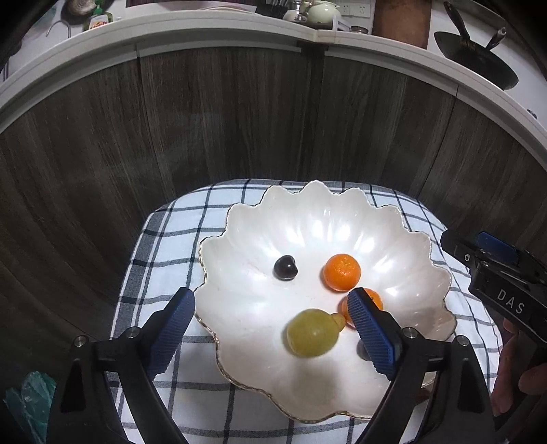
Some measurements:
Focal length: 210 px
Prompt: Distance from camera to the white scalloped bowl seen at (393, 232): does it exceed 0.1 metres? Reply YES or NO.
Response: YES

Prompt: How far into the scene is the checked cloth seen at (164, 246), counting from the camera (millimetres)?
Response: 275 millimetres

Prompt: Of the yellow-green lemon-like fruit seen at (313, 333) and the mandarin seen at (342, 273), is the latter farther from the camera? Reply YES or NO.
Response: YES

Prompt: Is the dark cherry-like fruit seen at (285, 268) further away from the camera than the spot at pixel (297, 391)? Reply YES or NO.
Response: YES

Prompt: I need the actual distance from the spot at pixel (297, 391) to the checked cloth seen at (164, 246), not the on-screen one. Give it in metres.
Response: 0.249 metres

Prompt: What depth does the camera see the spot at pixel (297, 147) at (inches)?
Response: 24.3 inches

